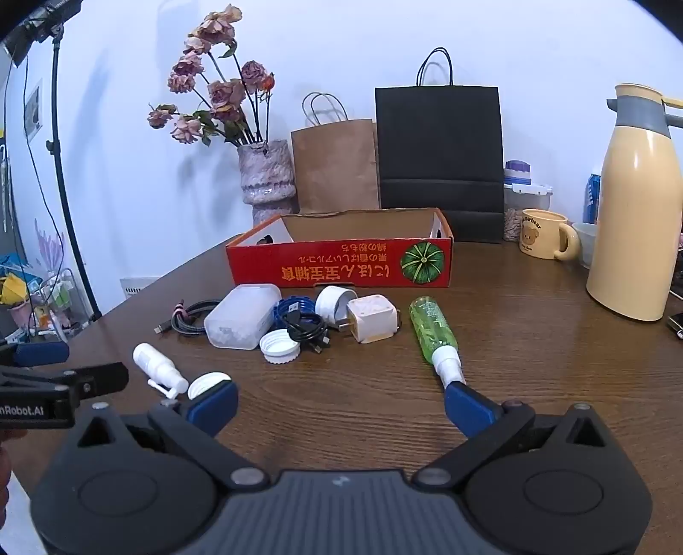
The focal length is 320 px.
Of the spot at (323,301) and the spot at (459,482), is the latter farther from the camera? Yes or no?
no

How much distance separates the camera from the spot at (330,420)? Answer in a sentence.
The spot at (330,420) is at a depth of 22.9 cm.

Can you tell how far the spot at (227,46) is from the camera? Answer in a sentence.
From the viewpoint of this photo, the spot at (227,46) is 61.1 cm away.

Could you estimate how far the spot at (189,330) is from the camera? Answer in a sentence.
The spot at (189,330) has a depth from the camera of 35.5 cm.

